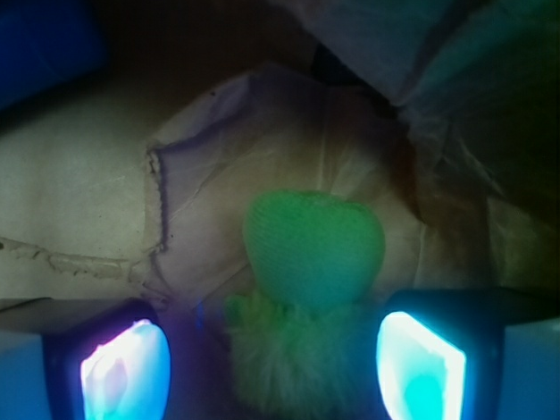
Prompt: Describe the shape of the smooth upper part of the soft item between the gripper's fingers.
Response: It is rounded, like a slightly flattened ball.

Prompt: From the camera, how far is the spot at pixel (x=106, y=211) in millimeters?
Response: 84

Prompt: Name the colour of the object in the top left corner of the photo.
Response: The object in the top left corner is blue.

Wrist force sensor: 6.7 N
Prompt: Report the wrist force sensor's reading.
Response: 6.7 N

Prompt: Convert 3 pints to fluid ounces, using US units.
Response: Three US pints is 48 US fluid ounces.

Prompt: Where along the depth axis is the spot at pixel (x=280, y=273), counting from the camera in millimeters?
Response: 86

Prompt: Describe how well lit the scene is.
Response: The scene is dim overall, with bright glowing patches on the gripper's fingers.

